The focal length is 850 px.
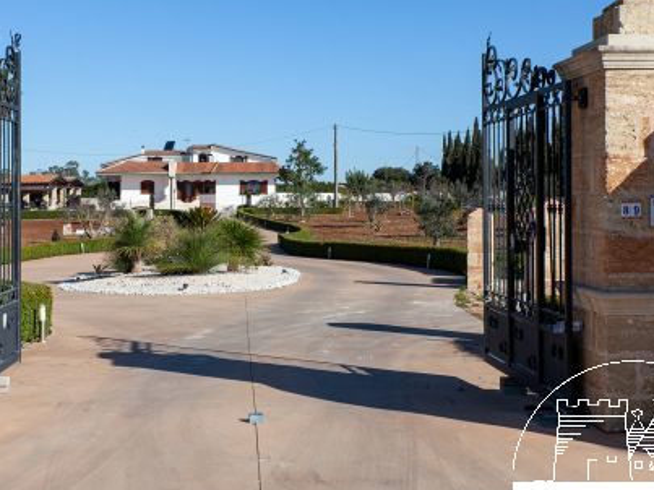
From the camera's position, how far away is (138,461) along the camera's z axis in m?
5.86

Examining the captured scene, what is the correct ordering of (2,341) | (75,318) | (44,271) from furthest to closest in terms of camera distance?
(44,271)
(75,318)
(2,341)

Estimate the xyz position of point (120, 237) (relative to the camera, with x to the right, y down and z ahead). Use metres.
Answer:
(-5.53, -0.19, 22.32)

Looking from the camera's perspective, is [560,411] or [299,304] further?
[299,304]

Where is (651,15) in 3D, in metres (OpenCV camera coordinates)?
(2.57, -1.83, 6.92)

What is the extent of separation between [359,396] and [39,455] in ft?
10.5

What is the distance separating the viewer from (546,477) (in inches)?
225

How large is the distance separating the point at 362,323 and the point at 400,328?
2.43ft

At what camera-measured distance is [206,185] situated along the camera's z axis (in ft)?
238

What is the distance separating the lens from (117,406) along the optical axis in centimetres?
755

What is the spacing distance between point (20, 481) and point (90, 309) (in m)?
10.7

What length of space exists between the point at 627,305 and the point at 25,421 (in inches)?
197

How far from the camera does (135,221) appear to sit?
74.8 ft

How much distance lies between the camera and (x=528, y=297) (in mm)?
8081

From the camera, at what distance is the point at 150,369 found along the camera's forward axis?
374 inches

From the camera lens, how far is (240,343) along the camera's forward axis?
11.6 m

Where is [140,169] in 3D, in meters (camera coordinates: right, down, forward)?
(-16.57, -6.70, 73.93)

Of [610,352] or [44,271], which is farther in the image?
[44,271]

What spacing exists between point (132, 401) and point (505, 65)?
15.7ft

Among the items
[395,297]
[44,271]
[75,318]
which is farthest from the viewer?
[44,271]

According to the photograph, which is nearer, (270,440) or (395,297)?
(270,440)

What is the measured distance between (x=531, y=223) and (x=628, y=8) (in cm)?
197

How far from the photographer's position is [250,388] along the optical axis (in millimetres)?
8437
